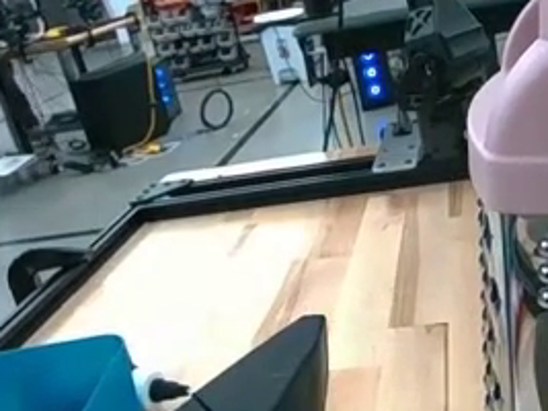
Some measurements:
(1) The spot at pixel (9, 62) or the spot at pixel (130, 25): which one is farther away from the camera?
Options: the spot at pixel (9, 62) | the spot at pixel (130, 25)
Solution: the spot at pixel (130, 25)
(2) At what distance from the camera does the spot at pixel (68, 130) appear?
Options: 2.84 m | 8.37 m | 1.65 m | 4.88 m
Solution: 4.88 m
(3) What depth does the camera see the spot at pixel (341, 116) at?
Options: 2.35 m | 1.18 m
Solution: 1.18 m
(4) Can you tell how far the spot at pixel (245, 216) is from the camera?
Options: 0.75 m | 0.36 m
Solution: 0.75 m
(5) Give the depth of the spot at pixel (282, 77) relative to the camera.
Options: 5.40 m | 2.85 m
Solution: 5.40 m
